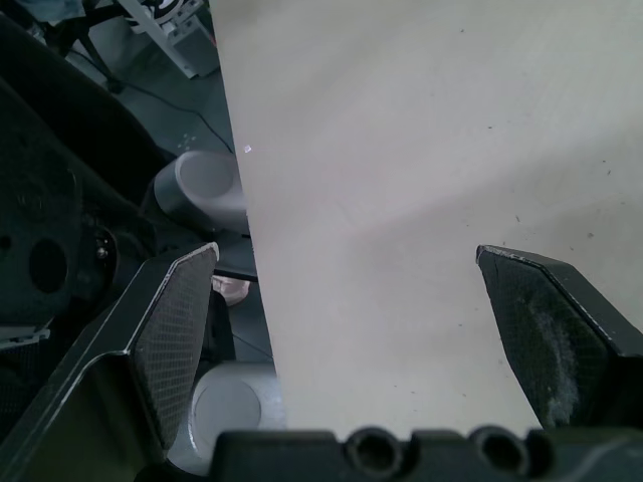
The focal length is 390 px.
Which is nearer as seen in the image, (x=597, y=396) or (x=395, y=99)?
(x=597, y=396)

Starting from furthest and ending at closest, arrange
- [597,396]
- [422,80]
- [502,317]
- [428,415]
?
1. [422,80]
2. [428,415]
3. [502,317]
4. [597,396]

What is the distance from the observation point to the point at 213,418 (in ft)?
1.05

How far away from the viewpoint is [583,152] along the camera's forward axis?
0.546 ft

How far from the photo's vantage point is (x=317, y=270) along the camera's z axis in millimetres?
204

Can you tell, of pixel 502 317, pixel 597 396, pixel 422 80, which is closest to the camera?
pixel 597 396

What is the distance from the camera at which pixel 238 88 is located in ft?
0.88

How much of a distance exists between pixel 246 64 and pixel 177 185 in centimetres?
19.2

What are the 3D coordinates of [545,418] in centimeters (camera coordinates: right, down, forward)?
(4.3, 3.4, 7.3)

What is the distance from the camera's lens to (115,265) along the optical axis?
307 millimetres

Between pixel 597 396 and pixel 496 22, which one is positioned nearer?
pixel 597 396

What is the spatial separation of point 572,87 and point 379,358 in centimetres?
15.3

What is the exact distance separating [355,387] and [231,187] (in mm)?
317

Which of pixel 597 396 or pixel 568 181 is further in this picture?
pixel 568 181

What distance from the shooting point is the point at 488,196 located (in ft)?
0.58

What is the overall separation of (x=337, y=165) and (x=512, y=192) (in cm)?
9.1

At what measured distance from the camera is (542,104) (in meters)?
0.18

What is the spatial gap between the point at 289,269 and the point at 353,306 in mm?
42

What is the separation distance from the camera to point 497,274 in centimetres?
9.3

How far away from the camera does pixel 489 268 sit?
0.317 ft

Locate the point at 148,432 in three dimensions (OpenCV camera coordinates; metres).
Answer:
(-0.029, 0.033, 0.066)

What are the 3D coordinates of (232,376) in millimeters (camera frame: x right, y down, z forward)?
(-76, 123, 349)

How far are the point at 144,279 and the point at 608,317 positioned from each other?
0.08m
